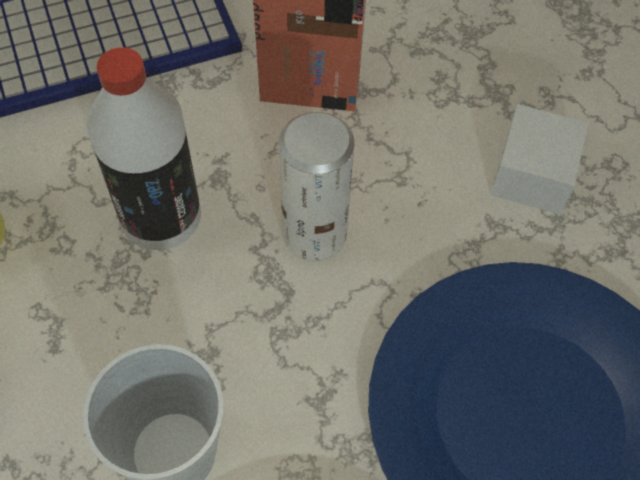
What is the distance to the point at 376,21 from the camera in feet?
2.761

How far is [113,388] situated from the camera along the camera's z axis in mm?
575

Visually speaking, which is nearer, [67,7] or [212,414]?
[212,414]

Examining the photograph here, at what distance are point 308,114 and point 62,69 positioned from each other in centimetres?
28.6

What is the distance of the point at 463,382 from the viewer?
657mm

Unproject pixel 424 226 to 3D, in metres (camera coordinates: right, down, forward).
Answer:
(0.087, -0.011, 0.729)

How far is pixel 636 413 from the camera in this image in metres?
0.645

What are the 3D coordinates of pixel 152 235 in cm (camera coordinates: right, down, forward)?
(-13.3, -0.4, 69.2)

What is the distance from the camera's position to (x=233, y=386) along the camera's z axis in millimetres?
657

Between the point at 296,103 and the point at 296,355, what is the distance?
0.792 ft

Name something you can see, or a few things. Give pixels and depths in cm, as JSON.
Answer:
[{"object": "cup", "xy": [155, 414], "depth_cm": 63.4}, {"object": "bottle", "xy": [143, 153], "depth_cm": 59.9}]

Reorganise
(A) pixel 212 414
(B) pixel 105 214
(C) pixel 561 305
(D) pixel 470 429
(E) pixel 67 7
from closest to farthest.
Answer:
(A) pixel 212 414, (D) pixel 470 429, (C) pixel 561 305, (B) pixel 105 214, (E) pixel 67 7

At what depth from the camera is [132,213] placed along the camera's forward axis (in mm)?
667

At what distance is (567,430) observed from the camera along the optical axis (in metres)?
0.640

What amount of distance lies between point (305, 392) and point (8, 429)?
0.717ft

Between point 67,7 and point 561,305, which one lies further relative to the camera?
point 67,7

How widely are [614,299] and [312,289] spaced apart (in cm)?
23.6

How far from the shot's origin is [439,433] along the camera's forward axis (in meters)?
0.637
